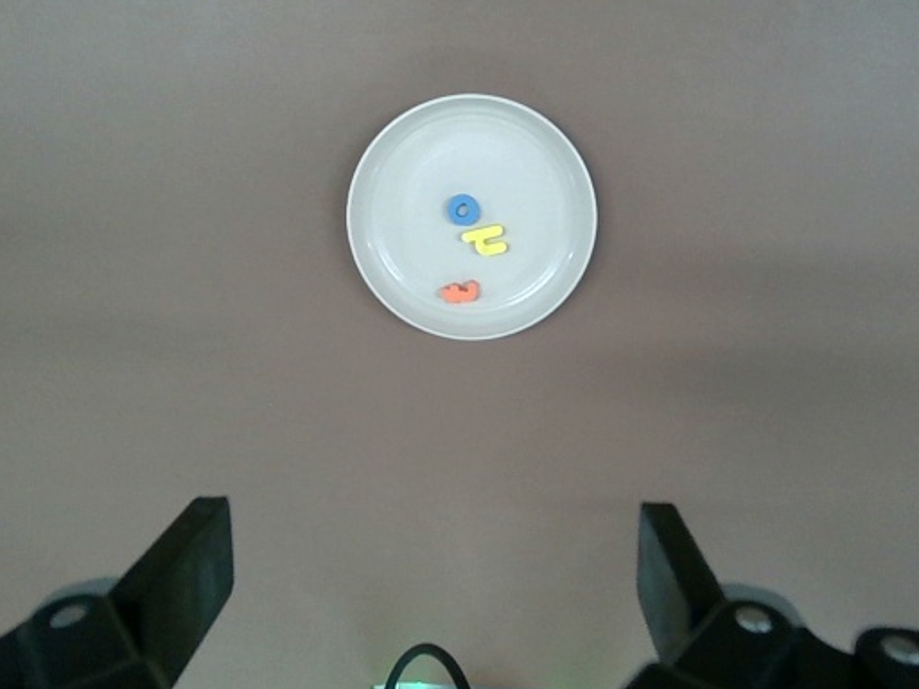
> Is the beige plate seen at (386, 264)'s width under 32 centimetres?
Yes
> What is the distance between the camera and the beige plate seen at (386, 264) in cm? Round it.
58 centimetres
